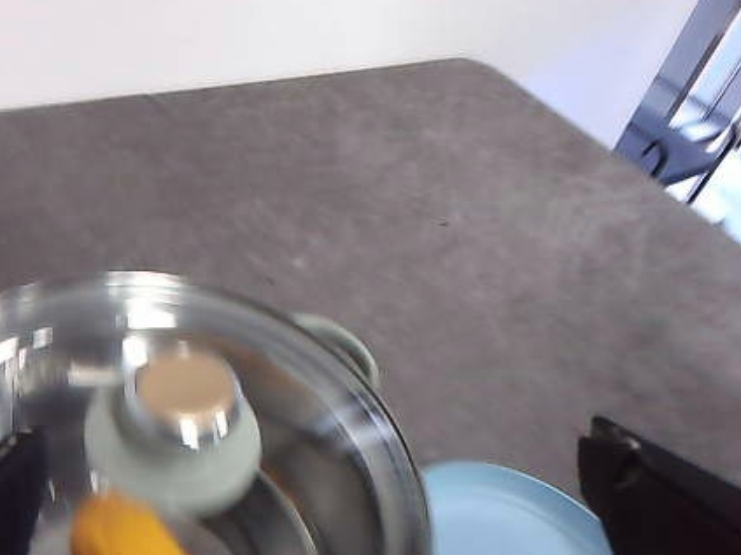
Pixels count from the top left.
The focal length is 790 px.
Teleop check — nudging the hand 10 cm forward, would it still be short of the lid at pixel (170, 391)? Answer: Yes
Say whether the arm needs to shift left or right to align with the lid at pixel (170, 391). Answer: Left
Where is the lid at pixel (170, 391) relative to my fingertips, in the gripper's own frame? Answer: 5.8 cm left, 7.7 cm down, 16.5 cm forward
